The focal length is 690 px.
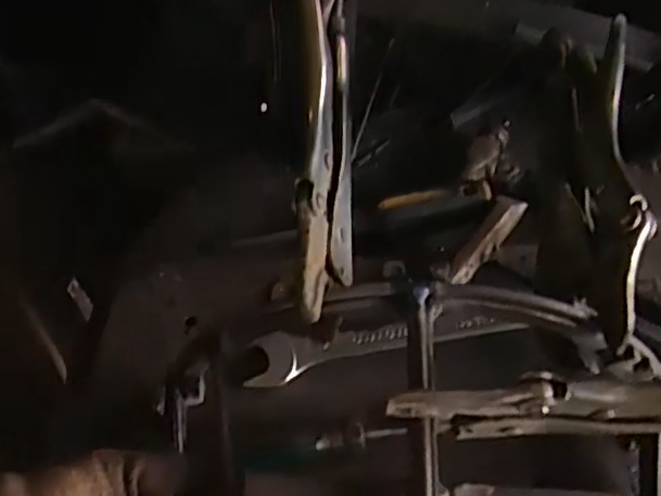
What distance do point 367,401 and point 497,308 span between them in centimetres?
10.9

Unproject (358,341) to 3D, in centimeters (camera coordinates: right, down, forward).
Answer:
(1.6, 5.3, 39.5)

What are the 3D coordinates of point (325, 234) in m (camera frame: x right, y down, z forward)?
(-0.002, -0.006, 0.302)

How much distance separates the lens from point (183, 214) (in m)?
0.54

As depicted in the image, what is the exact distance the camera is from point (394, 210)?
452 millimetres

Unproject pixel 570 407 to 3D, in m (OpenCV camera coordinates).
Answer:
(0.084, 0.056, 0.248)

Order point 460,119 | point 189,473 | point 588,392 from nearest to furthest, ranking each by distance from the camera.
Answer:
point 588,392
point 189,473
point 460,119

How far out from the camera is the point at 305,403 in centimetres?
38.2

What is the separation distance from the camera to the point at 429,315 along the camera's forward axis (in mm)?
288

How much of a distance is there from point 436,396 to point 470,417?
0.059 feet

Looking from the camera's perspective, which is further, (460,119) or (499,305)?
(460,119)

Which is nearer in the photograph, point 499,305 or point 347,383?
point 499,305

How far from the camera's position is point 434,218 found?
1.483 feet

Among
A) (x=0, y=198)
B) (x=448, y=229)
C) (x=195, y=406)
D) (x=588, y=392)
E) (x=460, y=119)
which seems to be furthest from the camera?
(x=0, y=198)

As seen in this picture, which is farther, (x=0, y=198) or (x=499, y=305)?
(x=0, y=198)

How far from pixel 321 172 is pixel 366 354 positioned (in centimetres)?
13.1

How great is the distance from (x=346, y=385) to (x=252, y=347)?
0.188ft

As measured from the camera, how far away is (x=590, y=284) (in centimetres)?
42.6

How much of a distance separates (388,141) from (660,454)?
0.919ft

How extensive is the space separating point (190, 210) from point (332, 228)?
26.3 centimetres

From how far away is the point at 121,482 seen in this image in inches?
10.79

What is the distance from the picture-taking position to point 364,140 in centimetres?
52.6

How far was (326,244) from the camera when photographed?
11.83 inches
